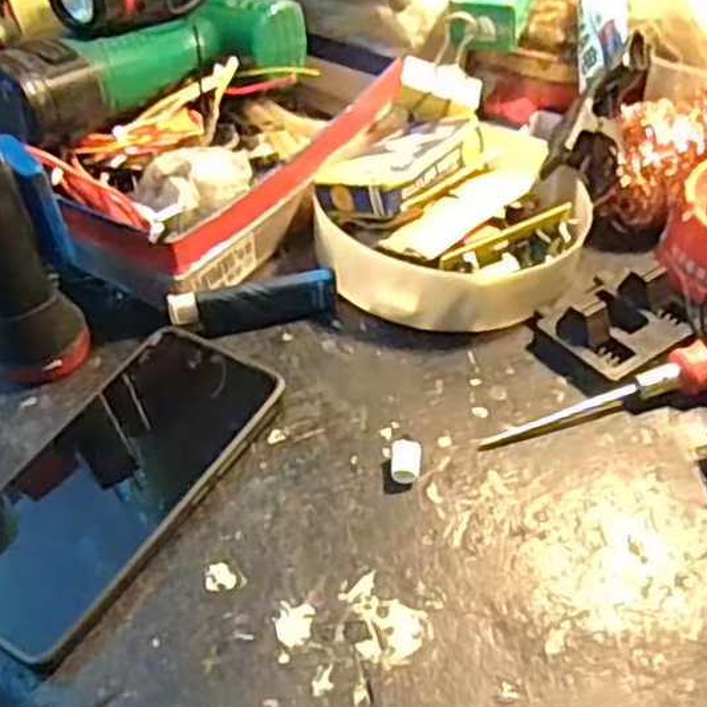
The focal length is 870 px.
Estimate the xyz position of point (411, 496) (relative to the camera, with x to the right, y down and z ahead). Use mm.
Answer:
(24, 60, 357)

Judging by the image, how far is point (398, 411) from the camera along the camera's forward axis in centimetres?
39.1

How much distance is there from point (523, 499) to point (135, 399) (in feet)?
0.731

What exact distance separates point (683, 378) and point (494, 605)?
136 millimetres

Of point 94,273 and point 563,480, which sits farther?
point 94,273

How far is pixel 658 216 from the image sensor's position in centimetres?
45.1

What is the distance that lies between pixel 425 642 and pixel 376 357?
148 millimetres

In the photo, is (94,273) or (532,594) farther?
(94,273)

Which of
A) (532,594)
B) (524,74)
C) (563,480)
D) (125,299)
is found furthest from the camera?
(524,74)

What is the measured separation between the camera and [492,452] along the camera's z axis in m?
0.373

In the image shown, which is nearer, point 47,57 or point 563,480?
point 563,480

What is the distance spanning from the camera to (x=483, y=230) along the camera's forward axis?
0.440m

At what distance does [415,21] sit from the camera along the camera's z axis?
1.666ft

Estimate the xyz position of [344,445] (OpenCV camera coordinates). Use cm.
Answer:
(-0.4, 4.1, 37.9)

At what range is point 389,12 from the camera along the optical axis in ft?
1.646

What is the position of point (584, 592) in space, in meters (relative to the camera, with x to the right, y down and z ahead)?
(0.086, 0.090, 0.326)

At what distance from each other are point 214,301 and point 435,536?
160 millimetres

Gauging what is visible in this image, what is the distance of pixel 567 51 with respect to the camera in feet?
1.669

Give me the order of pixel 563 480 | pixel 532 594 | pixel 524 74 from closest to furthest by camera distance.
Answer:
pixel 532 594, pixel 563 480, pixel 524 74

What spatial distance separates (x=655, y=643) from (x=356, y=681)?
0.354ft

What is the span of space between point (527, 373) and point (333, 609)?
0.489ft

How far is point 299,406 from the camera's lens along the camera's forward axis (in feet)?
1.296

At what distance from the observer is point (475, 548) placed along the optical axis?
13.40 inches
